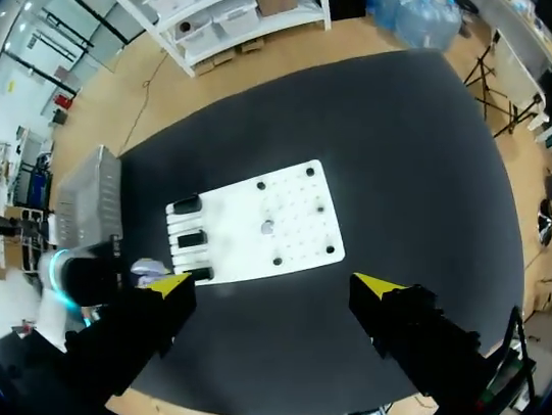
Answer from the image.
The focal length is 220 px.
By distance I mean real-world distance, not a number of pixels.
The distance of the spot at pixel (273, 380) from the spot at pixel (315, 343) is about 115 millimetres.
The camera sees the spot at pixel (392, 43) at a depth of 1066 millimetres.
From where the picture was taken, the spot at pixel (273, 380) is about 297 millimetres away.
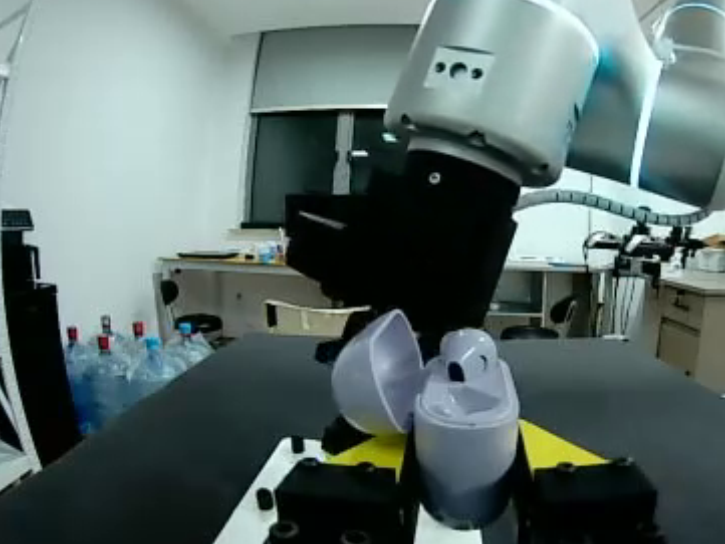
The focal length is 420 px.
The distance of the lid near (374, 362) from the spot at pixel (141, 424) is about 371 millimetres.
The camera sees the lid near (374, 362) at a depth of 103 millimetres.
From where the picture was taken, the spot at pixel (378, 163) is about 2973 millimetres away.
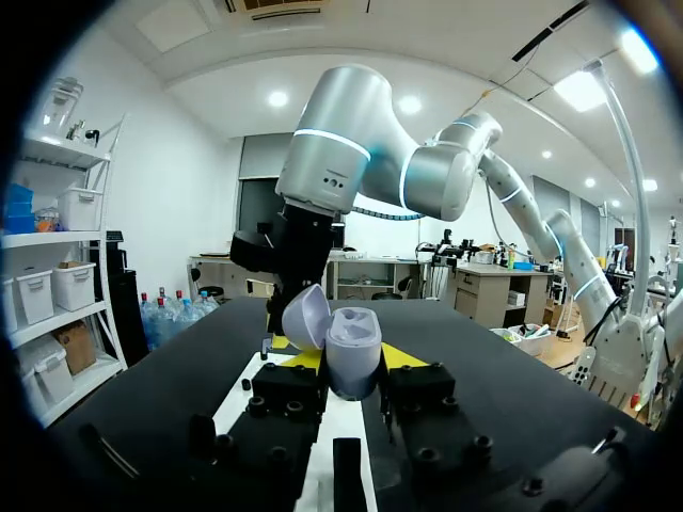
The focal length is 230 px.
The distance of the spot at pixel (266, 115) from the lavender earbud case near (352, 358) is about 2952 millimetres.
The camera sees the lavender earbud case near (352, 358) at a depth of 90 millimetres.
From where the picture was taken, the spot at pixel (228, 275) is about 2600 millimetres away.
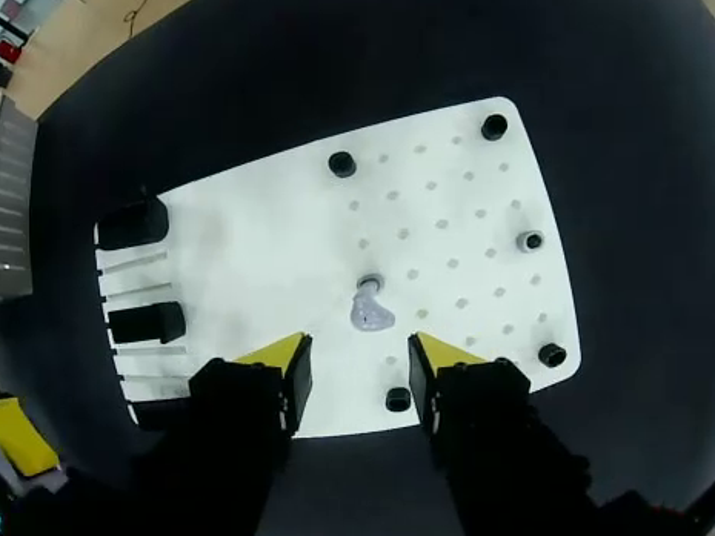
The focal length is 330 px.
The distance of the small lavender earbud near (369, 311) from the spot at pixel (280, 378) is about 53 millimetres.
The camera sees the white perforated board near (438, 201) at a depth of 152 millimetres.
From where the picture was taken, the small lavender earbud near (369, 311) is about 126 millimetres away.
